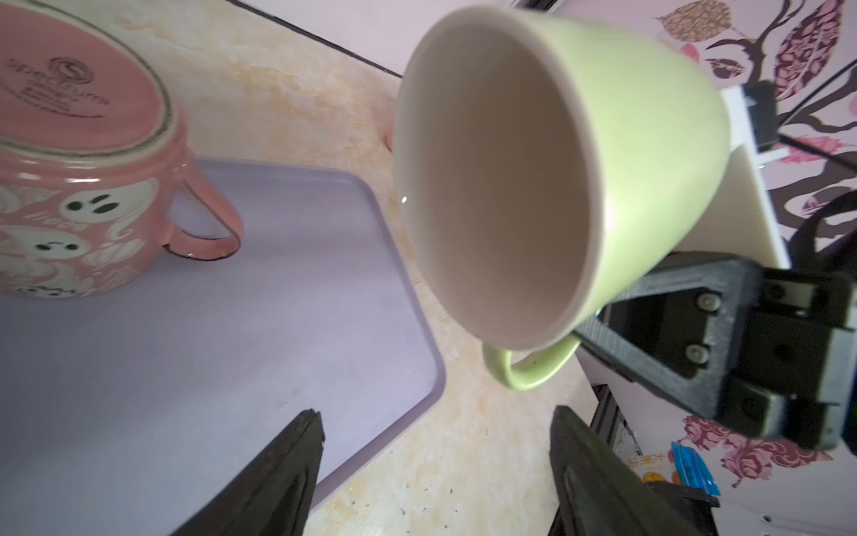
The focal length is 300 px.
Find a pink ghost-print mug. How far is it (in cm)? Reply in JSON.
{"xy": [79, 153], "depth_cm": 11.2}
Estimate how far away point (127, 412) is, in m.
0.171
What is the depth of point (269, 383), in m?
0.226
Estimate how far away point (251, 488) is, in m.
0.066
